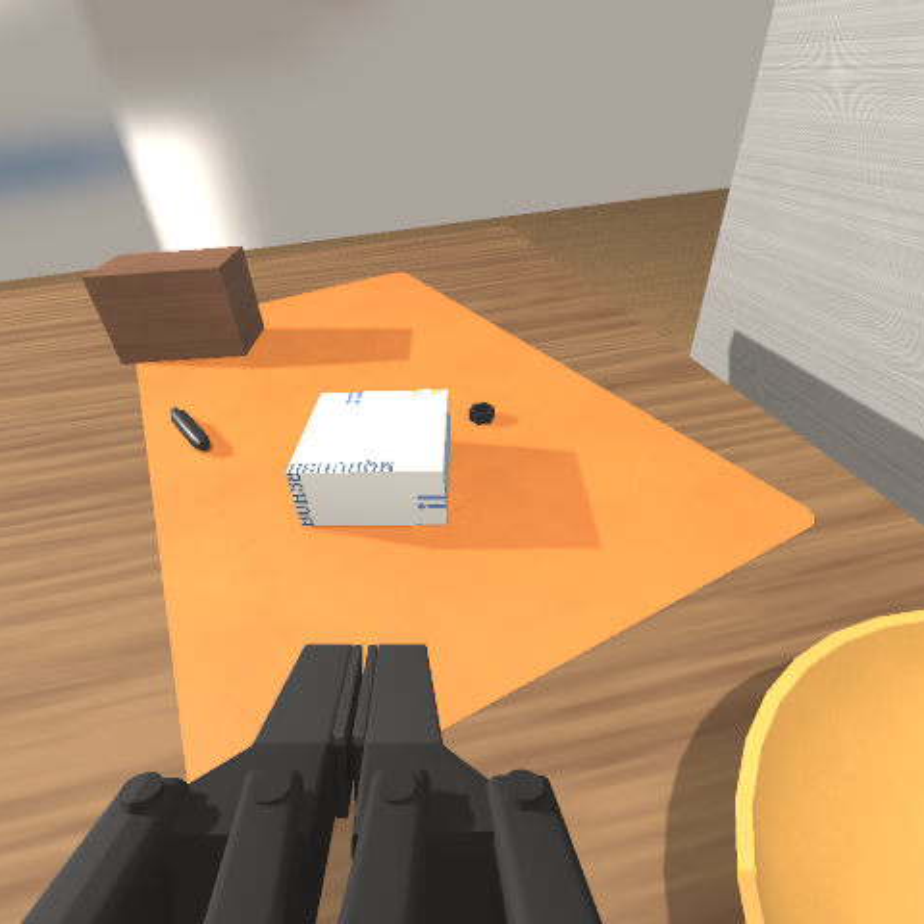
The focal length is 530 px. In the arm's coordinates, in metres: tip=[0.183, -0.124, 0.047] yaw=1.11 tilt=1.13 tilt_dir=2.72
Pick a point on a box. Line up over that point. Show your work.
Box: at (374, 461)
Where the gripper would land if lowered straight down: (404, 825)
Offset right in the picture ≈ -0.013 m
Offset up in the picture ≈ 0.123 m
Picture right, in the arm's axes = (cos(yaw), sin(yaw)) = (cos(1.11), sin(1.11)) = (0.445, 0.896)
Picture up, in the arm's axes = (-sin(yaw), cos(yaw)) = (-0.896, 0.445)
Move = offset right × picture right + offset up × picture up = -0.013 × (0.445, 0.896) + 0.123 × (-0.896, 0.445) = (-0.116, 0.043) m
New position = tip + move = (0.183, -0.124) + (-0.116, 0.043) = (0.067, -0.081) m
Length of the move = √((-0.116)² + 0.043²) = 0.124 m
Lined up to begin with (within 0.02 m)? 0.124 ≥ 0.02, so no
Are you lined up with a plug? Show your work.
Plug: at (189, 430)
Where the gripper would land if lowered straight down: (404, 825)
Offset right in the picture ≈ -0.125 m
Offset up in the picture ≈ 0.194 m
Picture right, in the arm's axes = (cos(yaw), sin(yaw)) = (cos(1.11), sin(1.11)) = (0.445, 0.896)
Picture up, in the arm's axes = (-sin(yaw), cos(yaw)) = (-0.896, 0.445)
Move = offset right × picture right + offset up × picture up = -0.125 × (0.445, 0.896) + 0.194 × (-0.896, 0.445) = (-0.229, -0.026) m
New position = tip + move = (0.183, -0.124) + (-0.229, -0.026) = (-0.046, -0.150) m
Length of the move = √((-0.229)² + (-0.026)²) = 0.230 m
Lined up (within 0.02 m)? 0.230 ≥ 0.02, so no
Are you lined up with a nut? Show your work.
Nut: at (482, 412)
Where the gripper would land if lowered straight down: (404, 825)
Offset right in the picture ≈ 0.039 m
Offset up in the picture ≈ 0.196 m
Picture right, in the arm's axes = (cos(yaw), sin(yaw)) = (cos(1.11), sin(1.11)) = (0.445, 0.896)
Picture up, in the arm's axes = (-sin(yaw), cos(yaw)) = (-0.896, 0.445)
Move = offset right × picture right + offset up × picture up = 0.039 × (0.445, 0.896) + 0.196 × (-0.896, 0.445) = (-0.158, 0.122) m
New position = tip + move = (0.183, -0.124) + (-0.158, 0.122) = (0.025, -0.002) m
Length of the move = √((-0.158)² + 0.122²) = 0.200 m
Lined up (within 0.02 m)? 0.200 ≥ 0.02, so no
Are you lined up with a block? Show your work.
Block: at (178, 305)
Where the gripper would land if lowered straight down: (404, 825)
Offset right in the picture ≈ -0.164 m
Offset up in the picture ≈ 0.310 m
Picture right, in the arm's axes = (cos(yaw), sin(yaw)) = (cos(1.11), sin(1.11)) = (0.445, 0.896)
Picture up, in the arm's axes = (-sin(yaw), cos(yaw)) = (-0.896, 0.445)
Move = offset right × picture right + offset up × picture up = -0.164 × (0.445, 0.896) + 0.310 × (-0.896, 0.445) = (-0.351, -0.009) m
New position = tip + move = (0.183, -0.124) + (-0.351, -0.009) = (-0.168, -0.133) m
Length of the move = √((-0.351)² + (-0.009)²) = 0.351 m
Lined up (within 0.02 m)? 0.351 ≥ 0.02, so no
